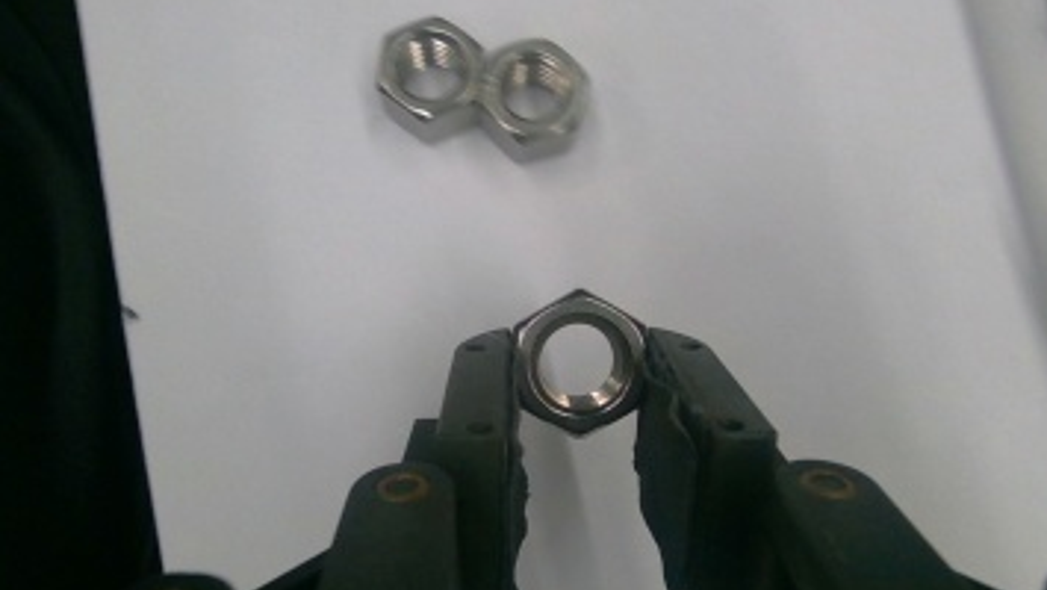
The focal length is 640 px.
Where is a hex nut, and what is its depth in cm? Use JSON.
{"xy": [532, 66], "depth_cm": 13.6}
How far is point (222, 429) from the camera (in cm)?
13.3
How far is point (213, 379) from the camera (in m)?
0.134
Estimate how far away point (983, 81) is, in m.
0.146
